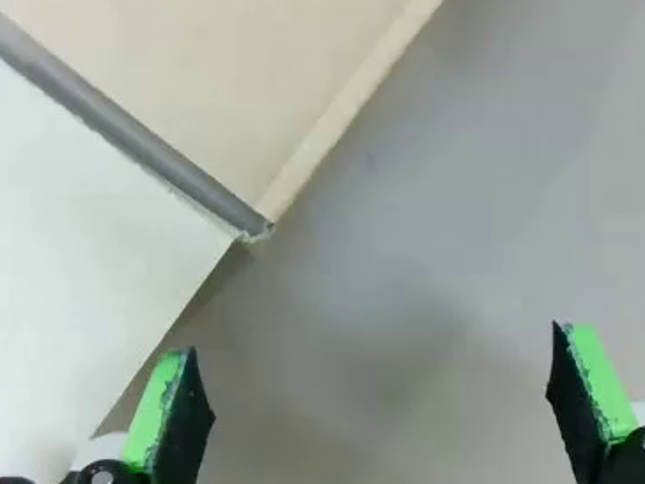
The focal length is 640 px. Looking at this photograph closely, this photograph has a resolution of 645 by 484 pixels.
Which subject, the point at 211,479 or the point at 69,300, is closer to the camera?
the point at 69,300

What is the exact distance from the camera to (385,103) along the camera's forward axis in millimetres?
257

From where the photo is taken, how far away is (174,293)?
13.9cm

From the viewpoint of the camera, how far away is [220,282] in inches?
9.82

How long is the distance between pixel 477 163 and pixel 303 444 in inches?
5.24

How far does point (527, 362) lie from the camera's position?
0.257 metres

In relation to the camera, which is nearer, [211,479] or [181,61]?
[181,61]

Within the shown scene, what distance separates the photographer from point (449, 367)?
10.02 inches

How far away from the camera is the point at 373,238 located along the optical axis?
25.5 centimetres

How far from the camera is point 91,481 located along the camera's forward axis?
0.320 ft

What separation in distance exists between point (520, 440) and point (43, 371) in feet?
0.640

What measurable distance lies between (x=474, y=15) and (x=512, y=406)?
0.549 feet

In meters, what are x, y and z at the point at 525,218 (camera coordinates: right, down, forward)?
(0.084, -0.009, 0.260)

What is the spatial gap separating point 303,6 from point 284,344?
0.144m

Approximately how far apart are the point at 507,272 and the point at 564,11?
0.121m

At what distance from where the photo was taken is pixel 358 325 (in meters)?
0.253

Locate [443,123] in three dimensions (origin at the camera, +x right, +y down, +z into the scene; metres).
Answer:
(0.050, -0.048, 0.259)

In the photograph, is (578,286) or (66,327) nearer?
(66,327)

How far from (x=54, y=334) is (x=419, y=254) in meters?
0.155

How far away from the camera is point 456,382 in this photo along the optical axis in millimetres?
255

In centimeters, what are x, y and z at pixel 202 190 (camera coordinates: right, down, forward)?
(-2.7, -1.1, 14.3)
